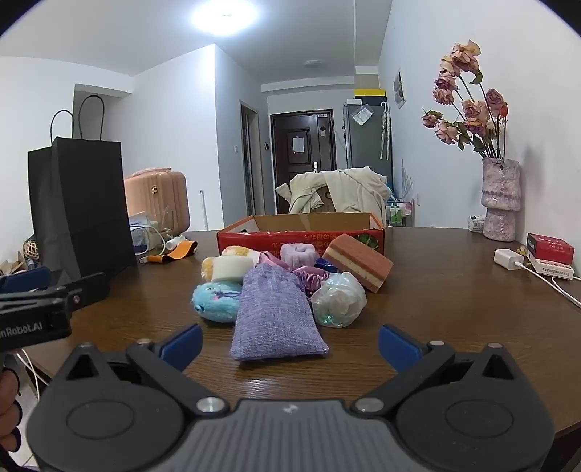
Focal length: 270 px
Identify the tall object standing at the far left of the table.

It is a black bag with thin looped handles.

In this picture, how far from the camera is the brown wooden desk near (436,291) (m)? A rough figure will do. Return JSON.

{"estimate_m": 0.4}

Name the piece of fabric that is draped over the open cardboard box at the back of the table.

A cream-colored cloth

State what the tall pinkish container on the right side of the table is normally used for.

Holding flowers

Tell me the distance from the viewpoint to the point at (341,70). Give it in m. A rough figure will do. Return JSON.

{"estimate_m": 3.5}

